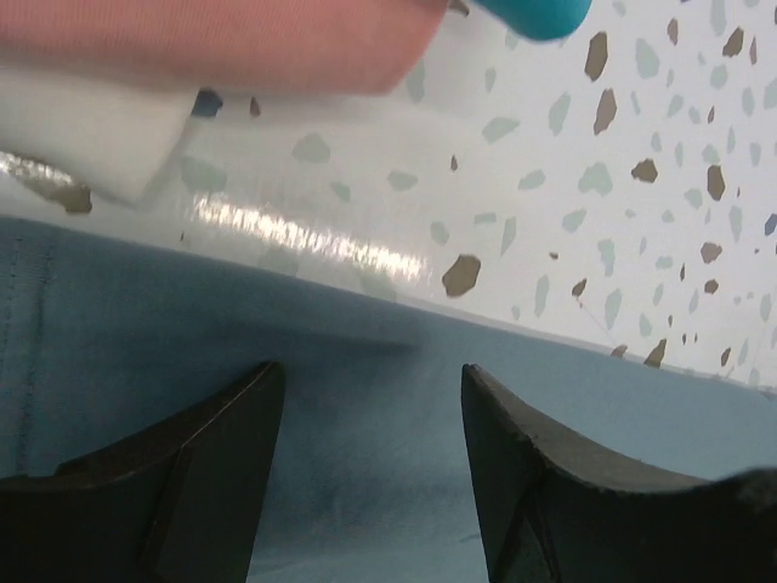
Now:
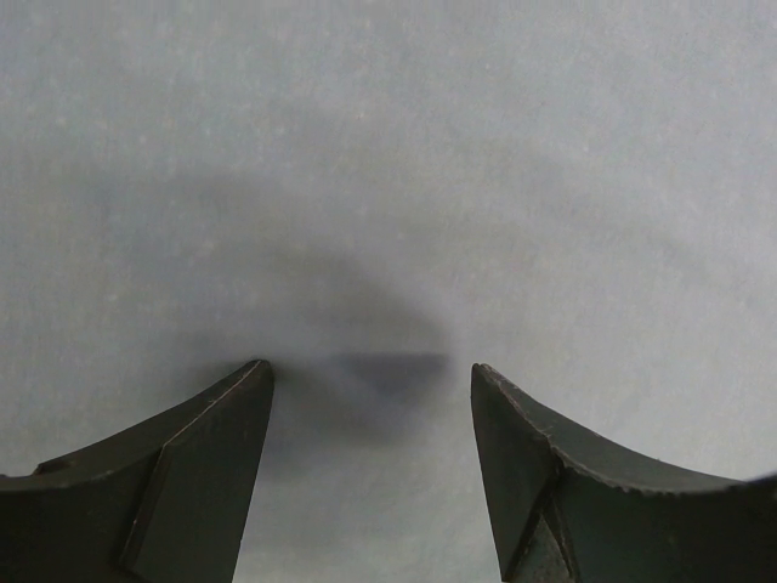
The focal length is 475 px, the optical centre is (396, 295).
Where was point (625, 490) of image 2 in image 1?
on the gripper
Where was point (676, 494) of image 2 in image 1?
on the gripper
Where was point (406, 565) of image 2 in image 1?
out of view
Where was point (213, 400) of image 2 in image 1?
on the gripper
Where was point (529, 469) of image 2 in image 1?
on the gripper
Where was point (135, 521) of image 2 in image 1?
on the gripper
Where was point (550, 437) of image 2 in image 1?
on the gripper
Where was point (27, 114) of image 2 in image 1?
out of view
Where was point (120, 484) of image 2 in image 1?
on the gripper
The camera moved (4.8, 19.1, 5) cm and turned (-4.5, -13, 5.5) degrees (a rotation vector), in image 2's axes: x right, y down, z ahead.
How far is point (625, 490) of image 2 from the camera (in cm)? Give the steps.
In image 1: it moves with the camera, so can't triangulate
Depth by eye ~ 5.4 cm
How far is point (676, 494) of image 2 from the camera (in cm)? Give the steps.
In image 1: it moves with the camera, so can't triangulate
Depth by eye ~ 4.3 cm
